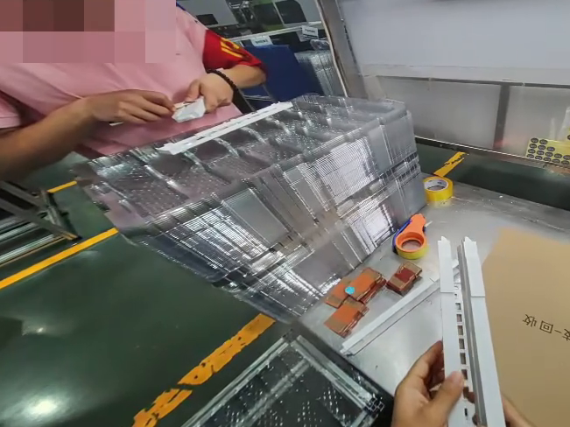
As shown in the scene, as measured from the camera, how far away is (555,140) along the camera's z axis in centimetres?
44.6

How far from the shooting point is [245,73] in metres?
0.790

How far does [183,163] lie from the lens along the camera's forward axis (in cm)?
65.4

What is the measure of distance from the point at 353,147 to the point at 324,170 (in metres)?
0.085

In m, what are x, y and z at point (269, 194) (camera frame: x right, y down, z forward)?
(-0.023, -0.041, 0.506)

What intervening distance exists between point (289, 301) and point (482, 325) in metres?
0.461

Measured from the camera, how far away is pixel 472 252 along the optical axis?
1.026 ft

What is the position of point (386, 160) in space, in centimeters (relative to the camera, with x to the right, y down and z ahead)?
(21.3, -15.6, 60.0)

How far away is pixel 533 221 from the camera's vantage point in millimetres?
605

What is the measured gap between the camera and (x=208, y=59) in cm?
80.9

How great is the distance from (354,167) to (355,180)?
0.044 metres

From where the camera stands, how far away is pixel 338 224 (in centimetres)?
63.6

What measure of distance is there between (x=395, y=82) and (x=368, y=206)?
0.485 m

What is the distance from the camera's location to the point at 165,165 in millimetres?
672

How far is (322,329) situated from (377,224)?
0.454 m

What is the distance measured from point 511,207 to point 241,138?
778 mm

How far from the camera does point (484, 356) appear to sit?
27.6 cm

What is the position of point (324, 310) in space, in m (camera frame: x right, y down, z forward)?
(0.094, 0.301, 0.728)
